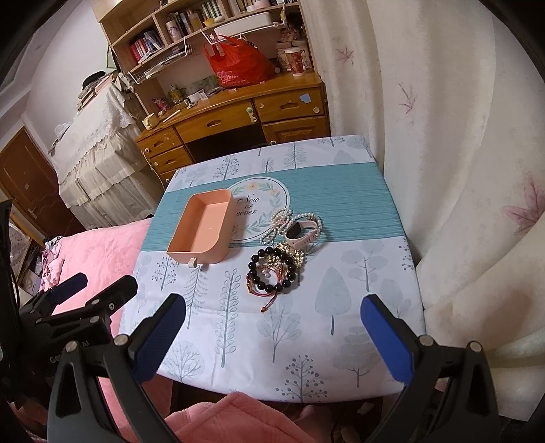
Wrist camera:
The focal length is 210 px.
What's the depth to the spot at pixel x=213, y=307? Measure in centimeters. Tell me briefly.
It's about 37.0 centimeters away.

Which sits closer to the camera, the spot at pixel x=411, y=90 or the spot at pixel x=184, y=204, in this frame? Tell me briefly.
the spot at pixel x=411, y=90

What depth would a depth sensor at the camera report for the spot at pixel x=421, y=318? Measure in centimeters. Tell me briefly.
Its depth is about 25.8 centimeters.

Compute the depth of the spot at pixel x=126, y=289 in camera coordinates. Measure in centimeters. Tell me briefly.
The depth is 13.1 centimeters.

The spot at pixel x=346, y=381 is less than 10 centimeters from camera, true? Yes or no?
No.

Quick one: depth of the spot at pixel x=270, y=317? Measure in centimeters. Tell me briefly.
It's 33.5 centimeters away.

